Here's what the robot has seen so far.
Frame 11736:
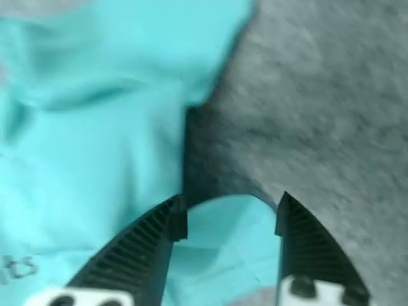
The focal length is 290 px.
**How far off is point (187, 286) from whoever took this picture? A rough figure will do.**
188 mm

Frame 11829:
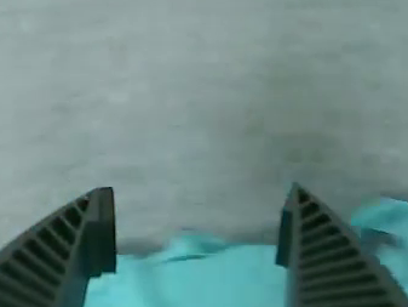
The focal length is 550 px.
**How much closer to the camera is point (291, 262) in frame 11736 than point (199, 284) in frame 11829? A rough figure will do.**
245 mm

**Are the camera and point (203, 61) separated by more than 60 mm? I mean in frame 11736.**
yes

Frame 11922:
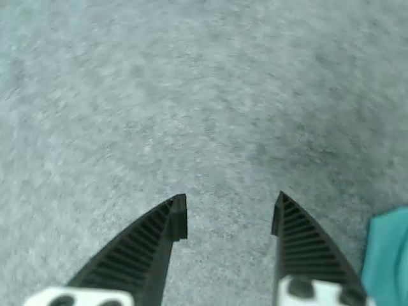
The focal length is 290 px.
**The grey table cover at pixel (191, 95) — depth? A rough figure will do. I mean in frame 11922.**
258 mm

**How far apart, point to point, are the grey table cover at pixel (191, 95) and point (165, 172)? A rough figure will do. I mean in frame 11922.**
73 mm

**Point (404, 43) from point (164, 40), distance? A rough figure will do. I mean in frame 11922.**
212 mm

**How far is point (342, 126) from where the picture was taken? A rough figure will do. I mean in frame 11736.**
165 mm

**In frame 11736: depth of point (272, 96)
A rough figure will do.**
169 mm

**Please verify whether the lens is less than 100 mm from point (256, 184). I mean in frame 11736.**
no

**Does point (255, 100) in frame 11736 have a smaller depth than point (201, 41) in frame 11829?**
yes

